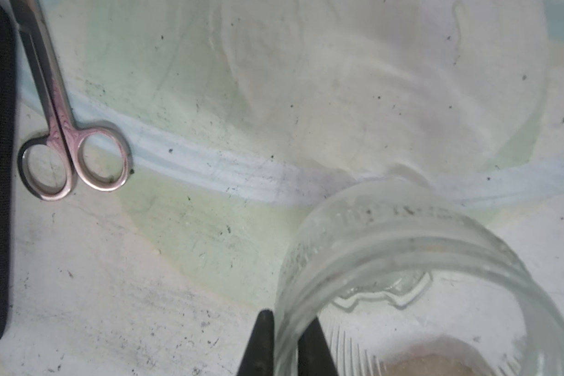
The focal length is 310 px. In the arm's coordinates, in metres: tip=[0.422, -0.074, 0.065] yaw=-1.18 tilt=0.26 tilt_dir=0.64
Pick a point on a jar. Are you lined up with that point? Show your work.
Jar: at (453, 347)
Going straight down, the gripper lands at: (289, 329)
Error right in the image ≈ 0.080 m
Error up in the image ≈ -0.055 m
Image right, in the arm's axes = (cos(yaw), sin(yaw)) = (cos(-1.18), sin(-1.18)) = (0.381, -0.925)
Image up, in the arm's axes = (-sin(yaw), cos(yaw)) = (0.925, 0.381)
Move = error right × image right + error up × image up = 0.080 × (0.381, -0.925) + (-0.055) × (0.925, 0.381) = (-0.020, -0.095) m
Goal = tip + move = (0.422, -0.074) + (-0.020, -0.095) = (0.402, -0.169) m
Distance to move = √((-0.020)² + (-0.095)²) = 0.097 m
Lined up (within 0.02 m)? 0.097 ≥ 0.02, so no
